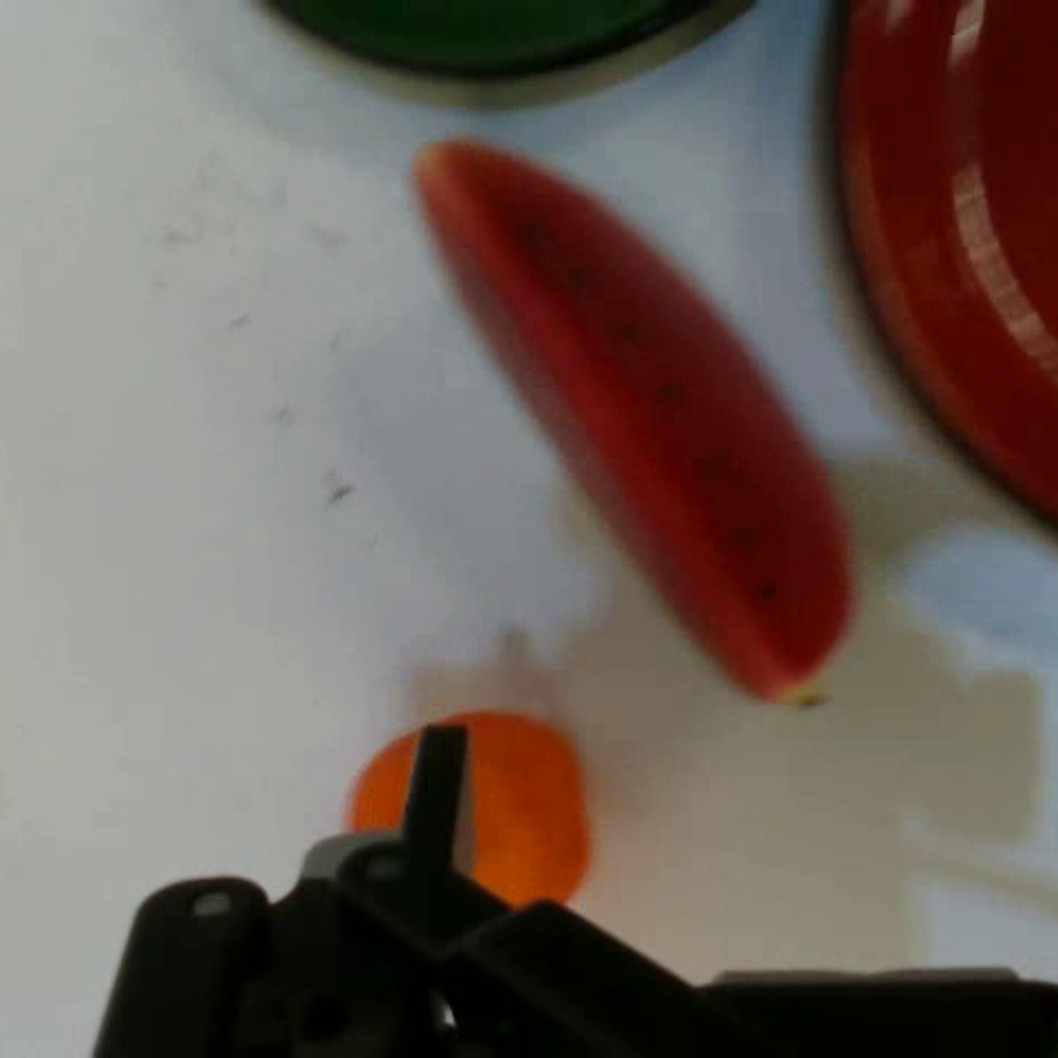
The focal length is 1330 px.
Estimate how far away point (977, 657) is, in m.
0.341
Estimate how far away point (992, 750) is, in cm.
34.1
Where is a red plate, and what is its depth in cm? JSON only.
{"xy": [1032, 144], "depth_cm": 33.4}
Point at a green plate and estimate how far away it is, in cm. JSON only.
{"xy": [450, 38], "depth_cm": 35.7}
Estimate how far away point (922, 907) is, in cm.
34.7
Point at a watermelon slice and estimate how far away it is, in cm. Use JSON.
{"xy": [655, 402], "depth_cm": 30.3}
